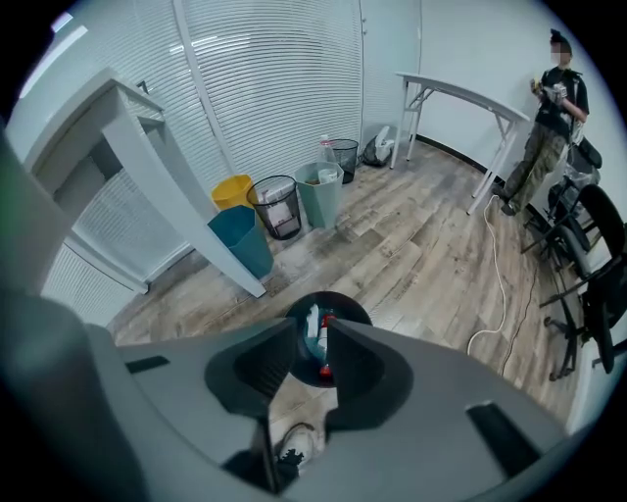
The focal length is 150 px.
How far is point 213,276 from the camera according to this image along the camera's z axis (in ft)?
2.213

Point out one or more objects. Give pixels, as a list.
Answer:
- black bin (345,304)

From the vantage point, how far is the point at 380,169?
1095mm

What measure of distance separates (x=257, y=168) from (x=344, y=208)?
56.7 centimetres

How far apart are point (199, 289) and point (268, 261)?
421 mm

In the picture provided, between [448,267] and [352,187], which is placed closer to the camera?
[448,267]

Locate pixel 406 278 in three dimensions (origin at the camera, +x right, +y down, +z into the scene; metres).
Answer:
(0.411, 0.140, 0.577)

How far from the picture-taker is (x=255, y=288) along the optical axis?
0.545 metres

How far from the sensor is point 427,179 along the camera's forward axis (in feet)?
3.240

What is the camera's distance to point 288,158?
2.821ft

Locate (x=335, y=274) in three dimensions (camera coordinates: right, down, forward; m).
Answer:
(0.102, 0.117, 0.628)

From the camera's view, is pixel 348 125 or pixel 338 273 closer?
pixel 338 273

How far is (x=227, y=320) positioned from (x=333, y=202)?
69.5cm

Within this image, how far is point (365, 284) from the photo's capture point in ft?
1.920

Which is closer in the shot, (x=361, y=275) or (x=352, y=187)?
(x=361, y=275)

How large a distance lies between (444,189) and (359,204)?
2.636 feet

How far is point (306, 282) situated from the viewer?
61.8 centimetres

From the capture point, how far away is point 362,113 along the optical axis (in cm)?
91.5
